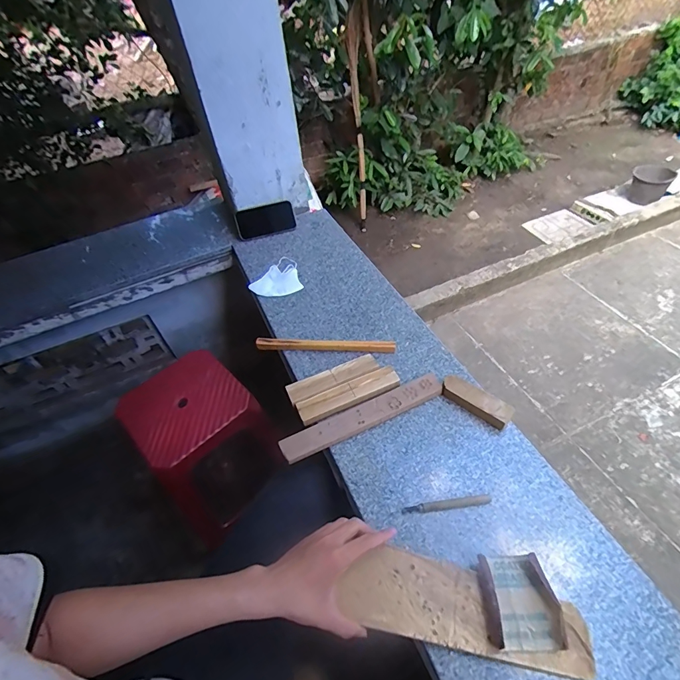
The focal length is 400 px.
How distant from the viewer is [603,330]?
1.834 meters

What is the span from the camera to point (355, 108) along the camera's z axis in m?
2.490

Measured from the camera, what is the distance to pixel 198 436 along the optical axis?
2.901 ft

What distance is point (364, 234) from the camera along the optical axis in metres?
2.691

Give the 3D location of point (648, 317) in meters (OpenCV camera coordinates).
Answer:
(1.453, -0.108, 1.867)

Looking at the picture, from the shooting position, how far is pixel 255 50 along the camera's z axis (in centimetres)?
87.0

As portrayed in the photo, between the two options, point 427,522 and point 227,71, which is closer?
point 427,522

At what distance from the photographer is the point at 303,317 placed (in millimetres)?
890

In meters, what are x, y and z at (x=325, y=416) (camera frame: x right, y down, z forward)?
(-0.025, 0.136, 0.704)

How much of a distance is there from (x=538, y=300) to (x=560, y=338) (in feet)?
0.784

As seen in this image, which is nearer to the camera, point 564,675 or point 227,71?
point 564,675

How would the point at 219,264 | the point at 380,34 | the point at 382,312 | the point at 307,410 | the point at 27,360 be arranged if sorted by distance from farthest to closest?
the point at 380,34
the point at 27,360
the point at 219,264
the point at 382,312
the point at 307,410

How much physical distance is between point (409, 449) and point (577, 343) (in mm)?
1510

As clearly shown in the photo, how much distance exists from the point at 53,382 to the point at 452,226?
2359 millimetres

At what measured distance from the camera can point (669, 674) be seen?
452 millimetres

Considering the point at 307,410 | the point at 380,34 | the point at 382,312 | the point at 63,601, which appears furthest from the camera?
the point at 380,34

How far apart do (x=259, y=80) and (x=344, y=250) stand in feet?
1.406

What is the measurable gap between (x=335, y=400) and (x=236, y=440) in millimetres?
685

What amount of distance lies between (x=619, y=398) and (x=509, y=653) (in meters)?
1.484

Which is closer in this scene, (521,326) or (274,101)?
(274,101)

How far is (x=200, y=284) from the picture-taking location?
1190mm

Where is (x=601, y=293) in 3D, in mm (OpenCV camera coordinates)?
(1306, -230, 1975)

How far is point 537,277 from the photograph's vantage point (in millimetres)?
2053
